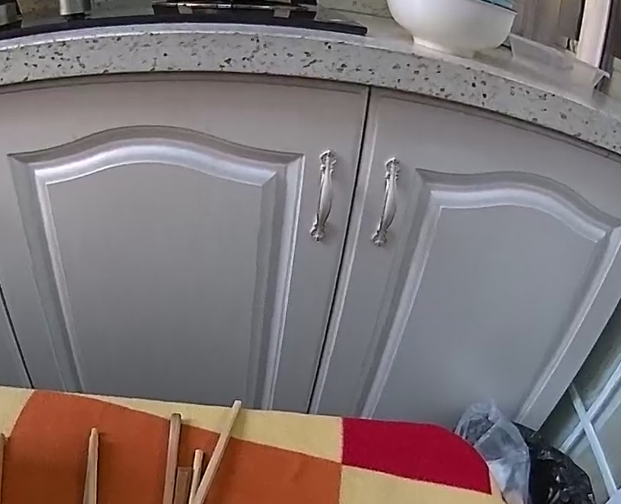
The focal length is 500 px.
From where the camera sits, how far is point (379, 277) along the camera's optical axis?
0.62 meters

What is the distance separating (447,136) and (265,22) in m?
0.22

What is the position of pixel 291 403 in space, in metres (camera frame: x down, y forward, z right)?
(0.230, 0.739, -0.026)

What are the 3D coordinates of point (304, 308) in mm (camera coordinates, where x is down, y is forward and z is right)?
(72, 638, -8)

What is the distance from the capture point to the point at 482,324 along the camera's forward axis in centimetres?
67.1

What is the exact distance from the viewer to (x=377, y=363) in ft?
2.30

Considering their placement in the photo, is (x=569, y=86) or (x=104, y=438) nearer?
(x=104, y=438)

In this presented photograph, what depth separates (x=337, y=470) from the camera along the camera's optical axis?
0.34m

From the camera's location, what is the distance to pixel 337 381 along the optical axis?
71.5cm

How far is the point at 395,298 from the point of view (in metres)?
0.64

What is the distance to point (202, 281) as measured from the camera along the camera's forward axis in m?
0.60

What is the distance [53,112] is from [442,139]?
0.41 metres

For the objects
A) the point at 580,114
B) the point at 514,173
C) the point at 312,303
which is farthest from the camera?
the point at 312,303

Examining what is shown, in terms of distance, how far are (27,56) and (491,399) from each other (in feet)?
2.59

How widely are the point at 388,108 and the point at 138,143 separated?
0.26 metres

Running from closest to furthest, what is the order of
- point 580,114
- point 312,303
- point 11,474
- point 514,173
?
point 11,474 → point 580,114 → point 514,173 → point 312,303

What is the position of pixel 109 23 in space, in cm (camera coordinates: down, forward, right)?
(-26.5, 48.2, -19.7)

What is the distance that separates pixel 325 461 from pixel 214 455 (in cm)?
8.5

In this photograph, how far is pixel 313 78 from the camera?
478 mm

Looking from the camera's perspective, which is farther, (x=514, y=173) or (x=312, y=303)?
(x=312, y=303)

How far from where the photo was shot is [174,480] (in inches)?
12.17

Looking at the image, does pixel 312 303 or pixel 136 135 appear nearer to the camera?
pixel 136 135

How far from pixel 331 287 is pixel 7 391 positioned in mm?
394
